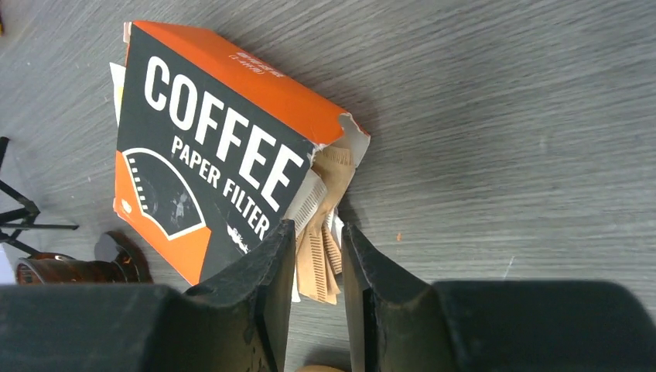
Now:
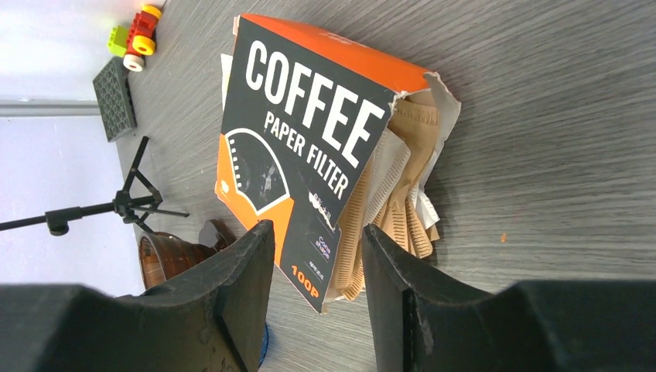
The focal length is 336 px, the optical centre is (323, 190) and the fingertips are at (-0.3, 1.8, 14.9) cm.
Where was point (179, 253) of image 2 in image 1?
[71, 274]
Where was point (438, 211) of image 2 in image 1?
[343, 215]
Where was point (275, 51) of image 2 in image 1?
[180, 74]
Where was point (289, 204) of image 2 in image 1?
[206, 233]
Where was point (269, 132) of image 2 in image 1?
[178, 158]
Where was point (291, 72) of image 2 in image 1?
[200, 100]
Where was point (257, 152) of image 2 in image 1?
[164, 176]
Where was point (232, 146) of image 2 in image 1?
[132, 165]
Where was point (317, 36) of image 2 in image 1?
[226, 61]
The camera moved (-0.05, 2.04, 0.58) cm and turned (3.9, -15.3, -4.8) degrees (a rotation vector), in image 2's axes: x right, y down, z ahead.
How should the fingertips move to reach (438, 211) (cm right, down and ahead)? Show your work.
Same point in image 1: (343, 215)
Lens distortion: small
Without the rotation = (343, 215) rotated by (-3.9, 15.3, 4.8) degrees = (434, 246)
Disparity in y = 246 - 211 = 35 px
Pixels from centre = 246 - 190 = 56 px
Depth = (focal length × move down - pixels from centre × move ahead) / disparity = (336 × 2.04 - 56 × 0.58) / 35 = (685.44 - 32.48) / 35 = 652.96 / 35 = 18.7 cm
Right of the camera = (x - centre x) × depth / focal length = (438 - 323) × 18.7 / 336 = 6.4 cm
Down from the camera = (y - centre y) × depth / focal length = (211 - 190) × 18.7 / 336 = 1.2 cm
Offset = (right, down, depth) - fingertips = (6.4, 1.2, 18.7) - (-0.3, 1.8, 14.9) = (6.7, -0.6, 3.8) cm
Would closing now pinch that exact spot? no
